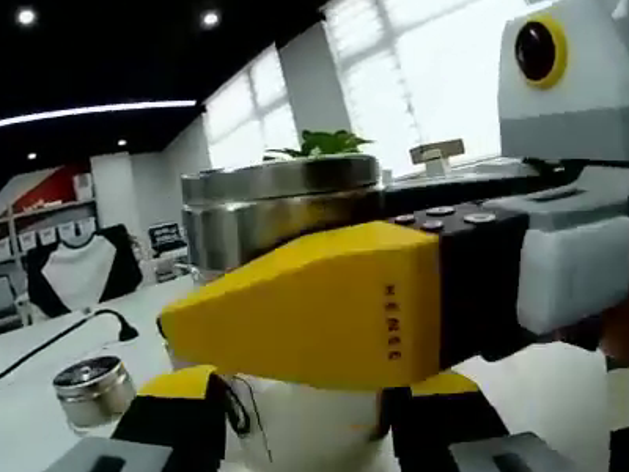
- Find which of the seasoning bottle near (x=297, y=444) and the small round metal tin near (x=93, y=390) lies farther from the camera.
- The small round metal tin, by depth.
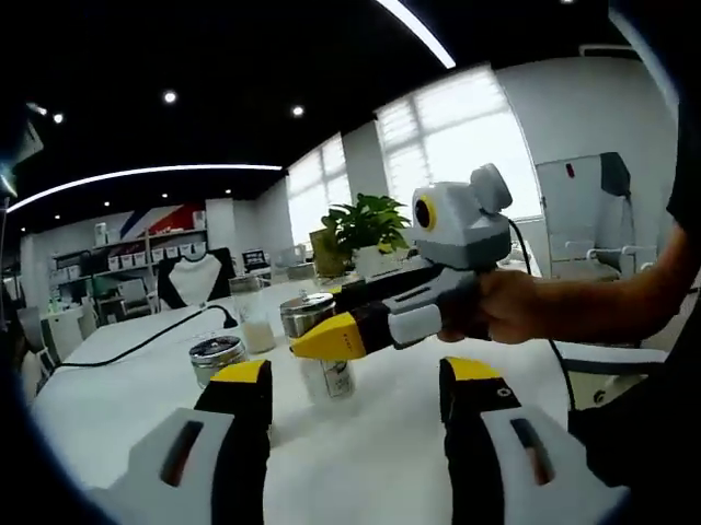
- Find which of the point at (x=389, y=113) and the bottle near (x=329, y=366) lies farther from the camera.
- The point at (x=389, y=113), by depth.
